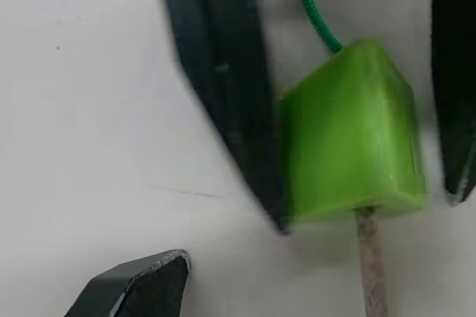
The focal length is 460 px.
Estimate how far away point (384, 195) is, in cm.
8.6
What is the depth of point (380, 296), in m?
0.104
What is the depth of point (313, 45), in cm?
10.6
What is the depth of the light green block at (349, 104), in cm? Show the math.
True span ≈ 3.0 cm
Edge pixels: (344, 49), (359, 207)
Apparent span = √((359 − 344)² + (207 − 49)²) = 159 px
Distance = focal length × true span / apparent span = 460 × 3.0 / 159 = 8.7 cm
